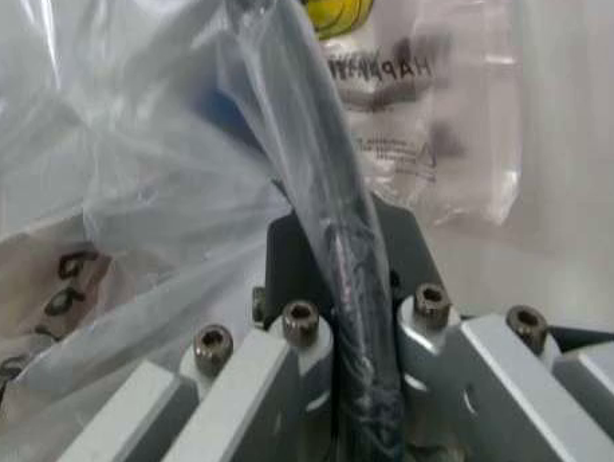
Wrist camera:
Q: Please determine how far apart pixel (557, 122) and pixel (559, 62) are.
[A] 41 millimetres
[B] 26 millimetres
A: [A] 41 millimetres
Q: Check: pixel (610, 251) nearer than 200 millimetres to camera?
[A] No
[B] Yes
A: [A] No
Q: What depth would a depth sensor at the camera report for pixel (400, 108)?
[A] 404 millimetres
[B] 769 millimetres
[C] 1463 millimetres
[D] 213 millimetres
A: [A] 404 millimetres
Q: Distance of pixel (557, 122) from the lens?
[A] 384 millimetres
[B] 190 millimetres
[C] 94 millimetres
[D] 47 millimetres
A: [A] 384 millimetres
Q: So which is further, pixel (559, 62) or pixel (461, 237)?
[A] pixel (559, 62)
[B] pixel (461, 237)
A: [B] pixel (461, 237)
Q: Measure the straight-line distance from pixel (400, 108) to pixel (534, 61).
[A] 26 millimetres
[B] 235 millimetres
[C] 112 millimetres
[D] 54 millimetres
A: [C] 112 millimetres
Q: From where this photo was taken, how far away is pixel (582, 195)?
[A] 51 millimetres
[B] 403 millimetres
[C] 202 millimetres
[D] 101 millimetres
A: [B] 403 millimetres
